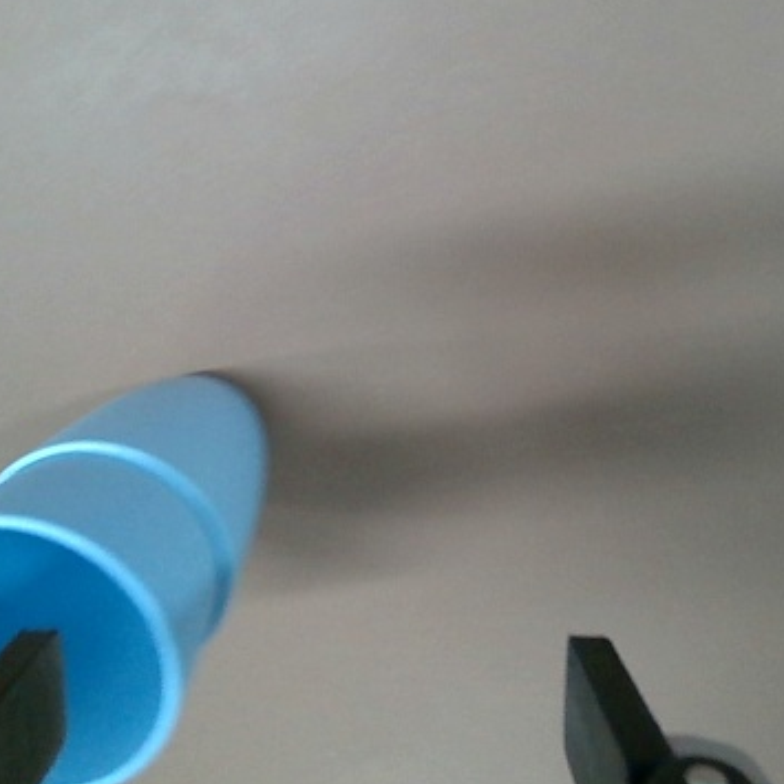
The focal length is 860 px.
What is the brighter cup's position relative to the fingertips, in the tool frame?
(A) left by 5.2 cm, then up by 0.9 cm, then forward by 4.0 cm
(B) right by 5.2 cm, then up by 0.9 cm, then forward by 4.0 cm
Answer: A
